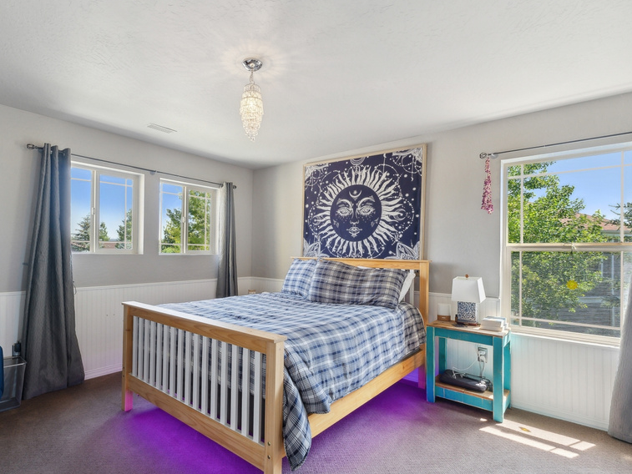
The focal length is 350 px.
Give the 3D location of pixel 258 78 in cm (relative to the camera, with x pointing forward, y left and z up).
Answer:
(235, 39, 103)

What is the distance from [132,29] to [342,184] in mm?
2564

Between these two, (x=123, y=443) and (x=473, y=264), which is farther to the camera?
(x=473, y=264)

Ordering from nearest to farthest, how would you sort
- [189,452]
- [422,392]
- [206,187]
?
[189,452] → [422,392] → [206,187]

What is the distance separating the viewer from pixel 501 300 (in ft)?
10.2

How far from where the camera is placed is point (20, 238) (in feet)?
8.80

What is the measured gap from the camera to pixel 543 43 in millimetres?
2070

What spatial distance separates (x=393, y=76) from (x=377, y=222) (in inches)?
63.4

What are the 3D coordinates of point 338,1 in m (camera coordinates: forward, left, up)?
(1.67, -0.09, 1.06)

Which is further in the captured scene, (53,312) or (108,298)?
(108,298)

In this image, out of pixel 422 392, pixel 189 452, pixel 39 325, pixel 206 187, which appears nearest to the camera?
pixel 189 452

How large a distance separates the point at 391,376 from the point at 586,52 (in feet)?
7.60

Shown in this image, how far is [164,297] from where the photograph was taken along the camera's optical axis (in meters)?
3.73

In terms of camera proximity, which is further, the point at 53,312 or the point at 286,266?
the point at 286,266

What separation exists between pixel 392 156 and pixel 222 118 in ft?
5.59

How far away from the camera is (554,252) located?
2.97 meters

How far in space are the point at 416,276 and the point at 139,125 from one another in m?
2.92

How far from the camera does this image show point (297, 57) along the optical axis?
210 cm

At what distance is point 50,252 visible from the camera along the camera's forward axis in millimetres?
2746

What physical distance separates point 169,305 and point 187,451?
3.58ft

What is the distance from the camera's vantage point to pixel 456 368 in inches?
128

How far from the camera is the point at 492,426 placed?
2616mm

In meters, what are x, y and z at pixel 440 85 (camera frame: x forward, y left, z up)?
(2.52, -0.81, 1.01)
